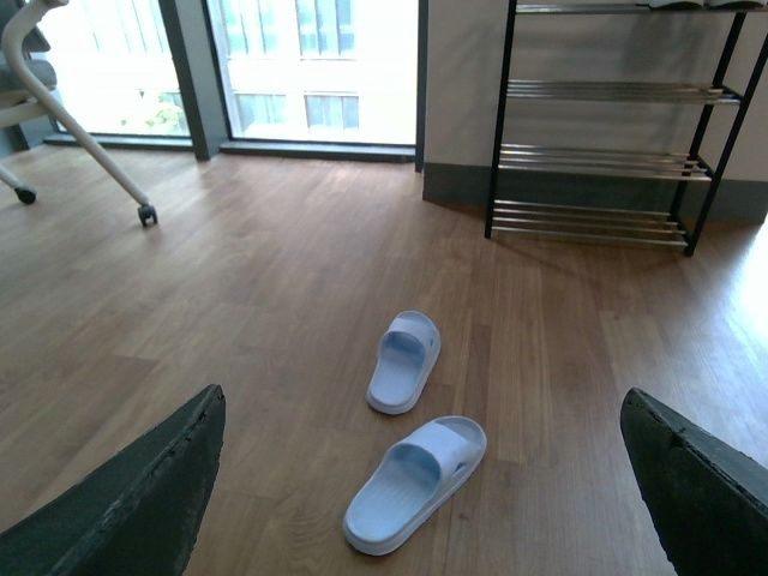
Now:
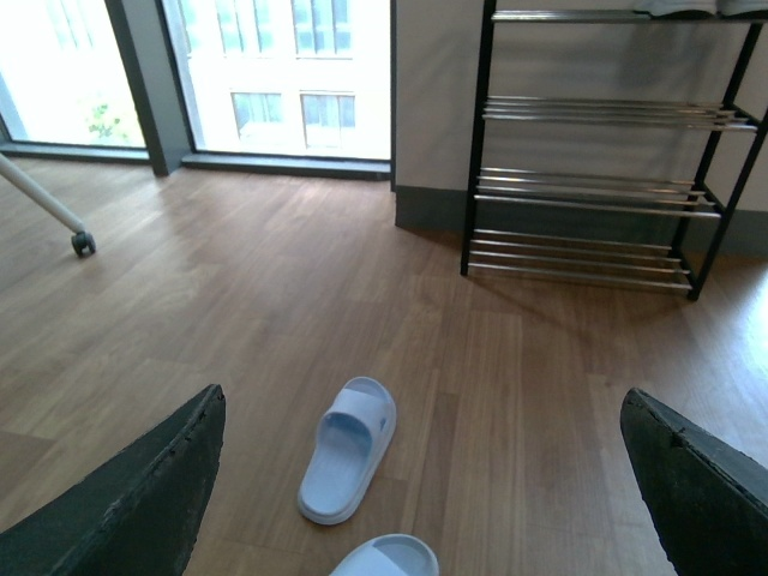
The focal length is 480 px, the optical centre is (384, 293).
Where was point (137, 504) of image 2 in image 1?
on the gripper
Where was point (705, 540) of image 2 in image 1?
on the gripper
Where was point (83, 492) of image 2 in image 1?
on the gripper
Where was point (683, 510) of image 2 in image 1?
on the gripper
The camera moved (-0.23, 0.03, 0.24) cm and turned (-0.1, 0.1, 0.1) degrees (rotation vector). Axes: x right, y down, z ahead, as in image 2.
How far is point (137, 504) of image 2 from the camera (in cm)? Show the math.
In image 1: it moves with the camera, so can't triangulate
Depth by eye ≈ 6.8 cm
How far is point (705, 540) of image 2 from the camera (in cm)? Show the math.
In image 1: it moves with the camera, so can't triangulate
Depth by eye ≈ 7.7 cm
